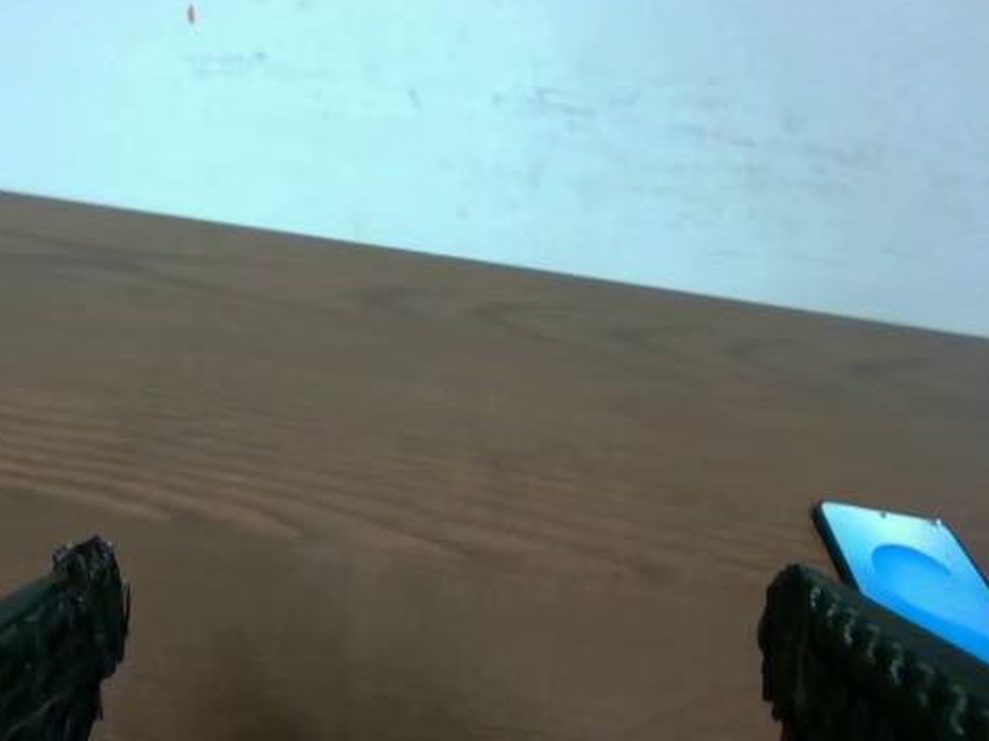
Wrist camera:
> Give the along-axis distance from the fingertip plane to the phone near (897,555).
0.203 m.
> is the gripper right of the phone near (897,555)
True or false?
False.
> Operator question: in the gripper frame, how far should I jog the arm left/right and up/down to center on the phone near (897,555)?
Right by 0.237 m, then down by 0.173 m.
